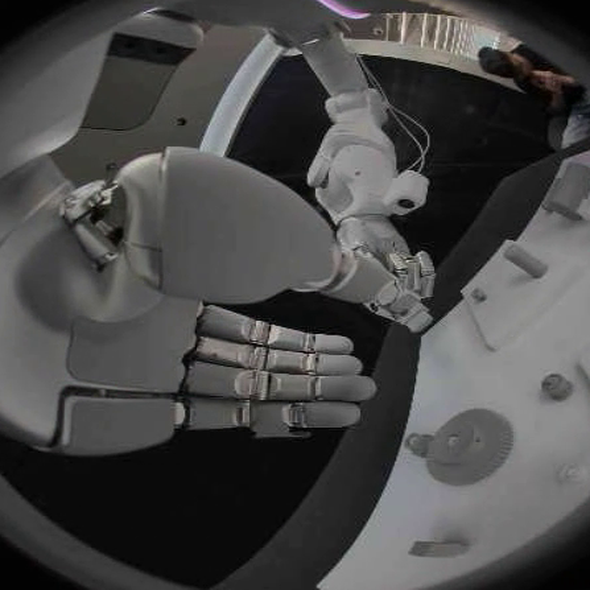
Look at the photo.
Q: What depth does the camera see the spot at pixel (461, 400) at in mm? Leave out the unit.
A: 134
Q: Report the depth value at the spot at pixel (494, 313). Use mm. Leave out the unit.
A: 157
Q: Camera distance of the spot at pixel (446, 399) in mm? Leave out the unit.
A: 155
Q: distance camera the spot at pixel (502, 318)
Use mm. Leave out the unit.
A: 141
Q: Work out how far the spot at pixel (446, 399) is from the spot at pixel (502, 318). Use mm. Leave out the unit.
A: 102
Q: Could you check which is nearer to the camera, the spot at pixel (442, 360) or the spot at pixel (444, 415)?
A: spot at pixel (444, 415)
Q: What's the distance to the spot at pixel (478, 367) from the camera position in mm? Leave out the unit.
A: 144
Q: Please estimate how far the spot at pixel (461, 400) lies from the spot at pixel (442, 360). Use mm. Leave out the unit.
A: 92
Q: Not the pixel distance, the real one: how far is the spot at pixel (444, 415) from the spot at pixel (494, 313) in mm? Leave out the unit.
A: 122
